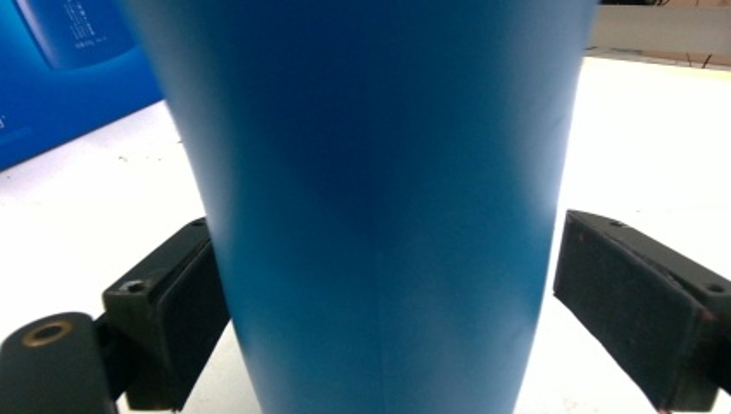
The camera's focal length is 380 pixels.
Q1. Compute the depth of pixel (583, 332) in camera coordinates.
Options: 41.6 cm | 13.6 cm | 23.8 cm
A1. 13.6 cm

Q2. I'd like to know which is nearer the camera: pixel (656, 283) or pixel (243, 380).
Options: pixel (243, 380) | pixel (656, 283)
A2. pixel (656, 283)

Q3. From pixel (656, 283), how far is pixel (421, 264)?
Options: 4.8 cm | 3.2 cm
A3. 4.8 cm

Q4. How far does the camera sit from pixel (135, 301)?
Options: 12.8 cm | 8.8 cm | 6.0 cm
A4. 6.0 cm

